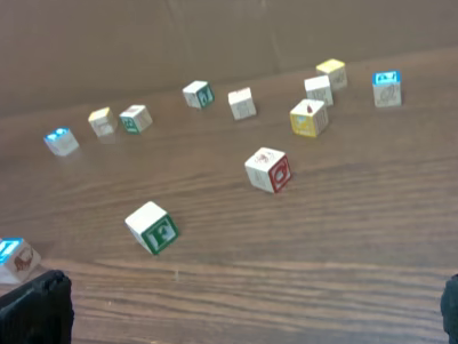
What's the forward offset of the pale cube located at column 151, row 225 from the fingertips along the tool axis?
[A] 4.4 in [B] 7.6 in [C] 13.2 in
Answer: B
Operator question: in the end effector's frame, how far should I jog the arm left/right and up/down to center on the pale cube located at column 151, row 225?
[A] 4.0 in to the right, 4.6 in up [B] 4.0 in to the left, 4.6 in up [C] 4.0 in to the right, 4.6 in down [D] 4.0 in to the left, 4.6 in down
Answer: D
